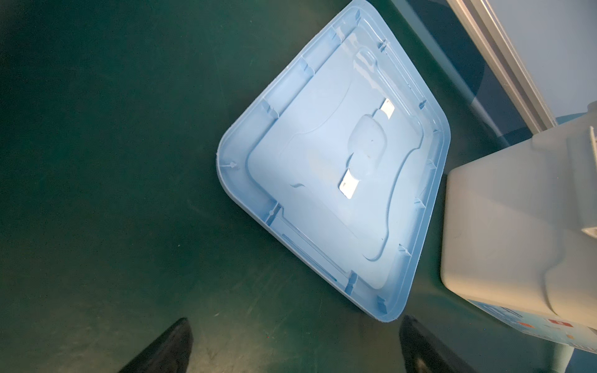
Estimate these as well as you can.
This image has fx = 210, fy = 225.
the spot at 77,286 distance to camera: 12.0 cm.
the spot at 99,156-the spot at 437,19 closer to camera: The spot at 99,156.
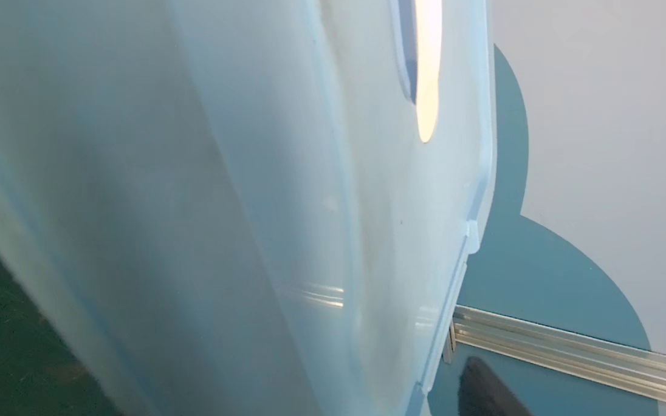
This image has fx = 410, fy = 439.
the spot at 35,382 distance to camera: 22.6 cm.
the spot at 570,389-the spot at 151,414 closer to camera: The spot at 151,414.
